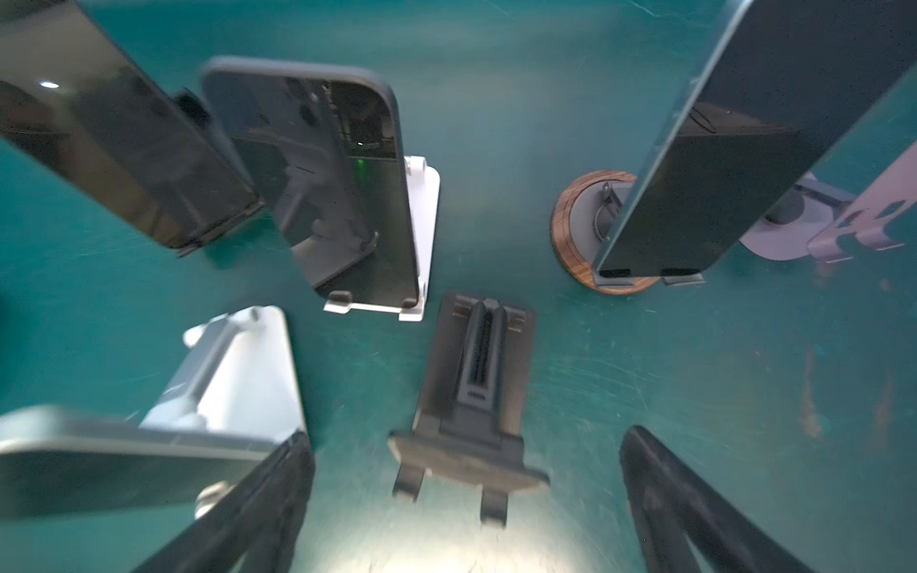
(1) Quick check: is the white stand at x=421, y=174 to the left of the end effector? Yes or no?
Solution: yes
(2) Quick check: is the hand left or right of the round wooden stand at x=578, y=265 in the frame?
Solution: left
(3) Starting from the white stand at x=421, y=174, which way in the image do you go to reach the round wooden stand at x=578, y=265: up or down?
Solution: down
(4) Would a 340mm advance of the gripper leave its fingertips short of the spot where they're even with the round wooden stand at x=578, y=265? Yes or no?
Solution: no
